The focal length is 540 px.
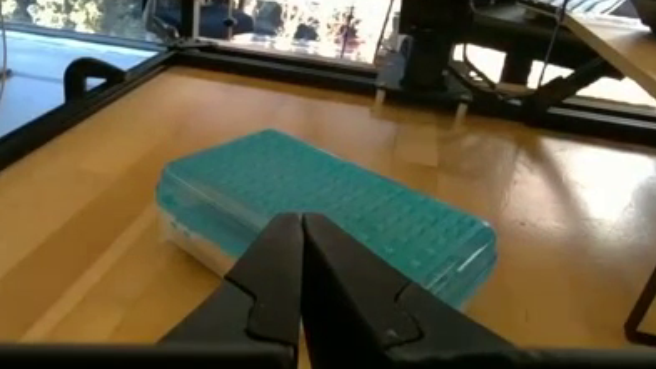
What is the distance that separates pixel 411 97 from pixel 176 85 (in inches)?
12.44

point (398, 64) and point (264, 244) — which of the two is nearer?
point (264, 244)

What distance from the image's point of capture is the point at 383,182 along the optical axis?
401mm

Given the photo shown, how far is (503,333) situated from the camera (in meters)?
0.374

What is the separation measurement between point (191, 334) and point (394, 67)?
0.753 metres

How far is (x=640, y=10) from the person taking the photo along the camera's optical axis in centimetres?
57.6

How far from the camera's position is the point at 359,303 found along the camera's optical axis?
2.80 inches

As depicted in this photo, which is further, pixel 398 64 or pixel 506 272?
pixel 398 64

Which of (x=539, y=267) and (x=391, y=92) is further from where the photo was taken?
(x=391, y=92)

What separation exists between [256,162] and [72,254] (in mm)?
149

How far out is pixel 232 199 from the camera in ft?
1.167

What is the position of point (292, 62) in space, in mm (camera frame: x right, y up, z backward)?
(-53, 183, -802)

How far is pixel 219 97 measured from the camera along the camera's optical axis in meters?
0.685

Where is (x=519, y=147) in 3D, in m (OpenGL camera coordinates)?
(0.221, 0.044, -0.666)

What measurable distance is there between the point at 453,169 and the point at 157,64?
0.425m

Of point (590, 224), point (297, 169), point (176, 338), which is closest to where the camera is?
point (176, 338)

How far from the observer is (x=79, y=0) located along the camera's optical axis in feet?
10.826

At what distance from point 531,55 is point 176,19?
71.18 inches

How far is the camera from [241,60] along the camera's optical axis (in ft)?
2.584

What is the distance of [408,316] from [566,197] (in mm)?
542

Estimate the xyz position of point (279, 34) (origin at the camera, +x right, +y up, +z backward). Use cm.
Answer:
(-29.3, 90.4, -319.9)

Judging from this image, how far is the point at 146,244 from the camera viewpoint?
1.293 feet

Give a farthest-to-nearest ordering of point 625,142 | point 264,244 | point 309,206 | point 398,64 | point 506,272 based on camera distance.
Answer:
point 398,64
point 625,142
point 506,272
point 309,206
point 264,244
